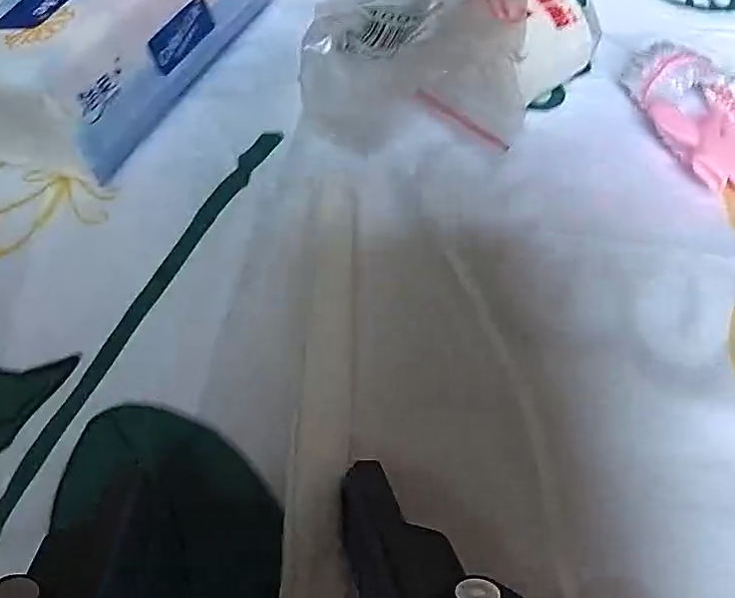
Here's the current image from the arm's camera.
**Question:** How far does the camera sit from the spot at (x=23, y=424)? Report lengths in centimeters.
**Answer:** It's 14.4 centimeters away.

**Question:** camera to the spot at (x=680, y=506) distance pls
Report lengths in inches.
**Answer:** It's 4.6 inches away.

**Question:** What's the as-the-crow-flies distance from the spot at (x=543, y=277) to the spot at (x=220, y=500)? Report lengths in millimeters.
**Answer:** Roughly 95 millimeters in a straight line.

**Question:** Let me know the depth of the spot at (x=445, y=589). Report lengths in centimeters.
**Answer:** Somewhere near 8.1 centimeters.

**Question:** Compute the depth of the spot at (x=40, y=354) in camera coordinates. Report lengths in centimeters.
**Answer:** Somewhere near 15.7 centimeters.

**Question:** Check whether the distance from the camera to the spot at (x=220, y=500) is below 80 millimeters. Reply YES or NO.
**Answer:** NO

